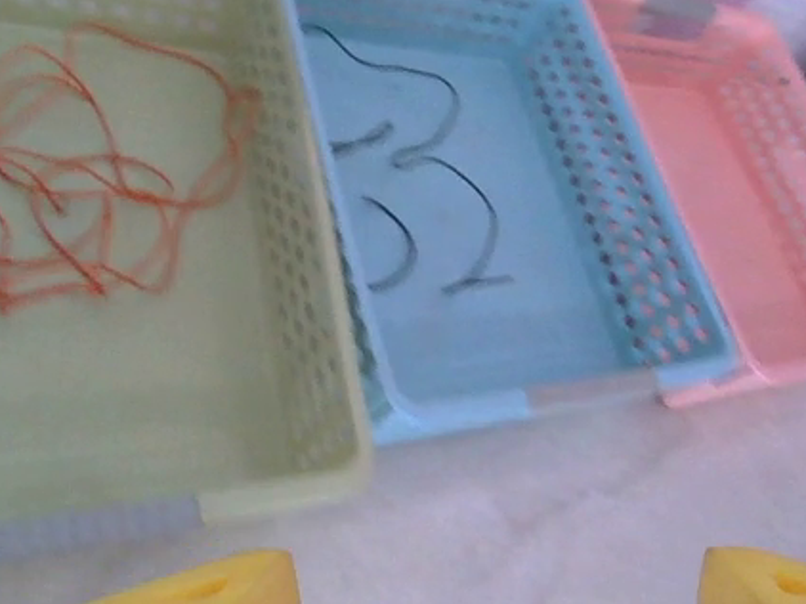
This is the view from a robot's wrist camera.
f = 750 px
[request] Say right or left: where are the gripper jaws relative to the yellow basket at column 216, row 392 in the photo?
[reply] Right.
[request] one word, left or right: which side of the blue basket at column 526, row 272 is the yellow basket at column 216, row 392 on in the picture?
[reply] Left.
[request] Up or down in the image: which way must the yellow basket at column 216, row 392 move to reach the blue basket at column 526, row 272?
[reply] Up.
